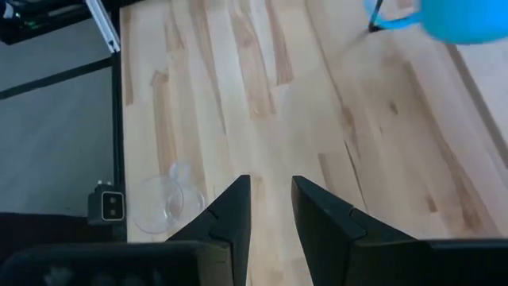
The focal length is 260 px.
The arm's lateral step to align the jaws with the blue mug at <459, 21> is 5.0 in to the right.
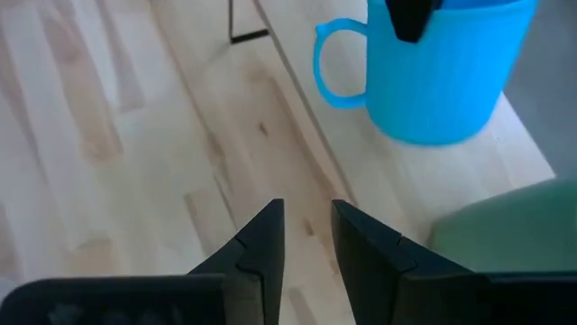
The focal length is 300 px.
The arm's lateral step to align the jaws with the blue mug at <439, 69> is 2.8 in to the right.
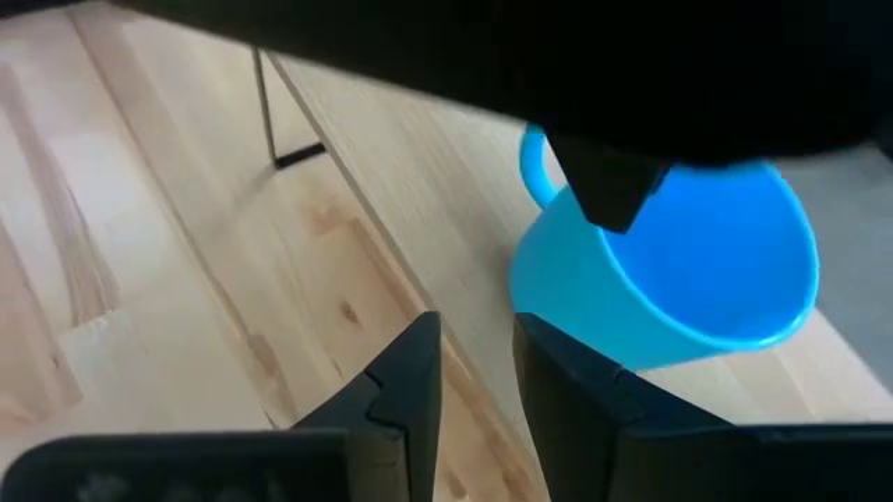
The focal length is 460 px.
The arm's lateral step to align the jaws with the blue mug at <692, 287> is 3.7 in to the right.
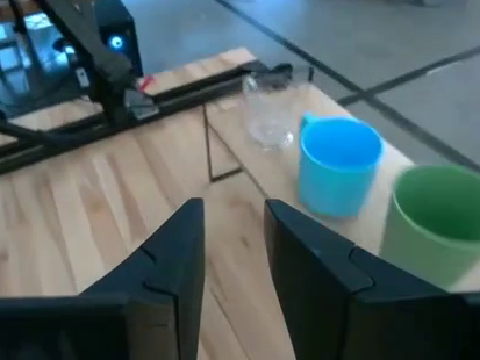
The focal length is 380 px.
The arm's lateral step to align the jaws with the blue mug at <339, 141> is 5.6 in to the right.
